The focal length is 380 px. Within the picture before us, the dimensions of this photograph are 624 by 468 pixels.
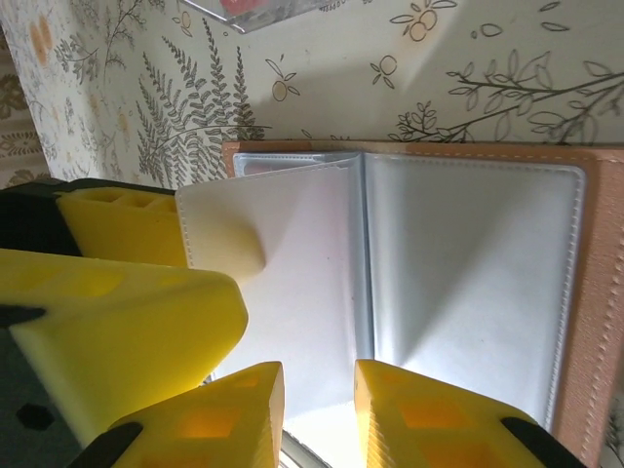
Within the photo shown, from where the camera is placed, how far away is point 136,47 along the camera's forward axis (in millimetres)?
228

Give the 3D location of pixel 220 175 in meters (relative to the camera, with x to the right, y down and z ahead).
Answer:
(-0.050, -0.031, 0.204)

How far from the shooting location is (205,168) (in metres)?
0.214

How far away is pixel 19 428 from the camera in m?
0.066

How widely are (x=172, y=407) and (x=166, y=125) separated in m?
0.201

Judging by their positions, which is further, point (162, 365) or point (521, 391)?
point (521, 391)

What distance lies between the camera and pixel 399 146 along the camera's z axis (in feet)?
0.396

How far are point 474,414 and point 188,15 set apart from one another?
19.9cm

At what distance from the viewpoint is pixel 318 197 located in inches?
4.76

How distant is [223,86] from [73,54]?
21.9cm

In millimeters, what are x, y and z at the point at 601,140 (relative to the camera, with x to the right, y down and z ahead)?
(64, -21, 85)

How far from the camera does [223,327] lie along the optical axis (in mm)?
85

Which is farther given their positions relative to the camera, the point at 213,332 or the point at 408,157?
the point at 408,157

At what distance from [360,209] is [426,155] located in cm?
2.9

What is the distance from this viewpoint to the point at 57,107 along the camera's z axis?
1.297 ft

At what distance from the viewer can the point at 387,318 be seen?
134 millimetres

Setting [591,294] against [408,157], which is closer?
[591,294]

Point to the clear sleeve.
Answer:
(293, 263)
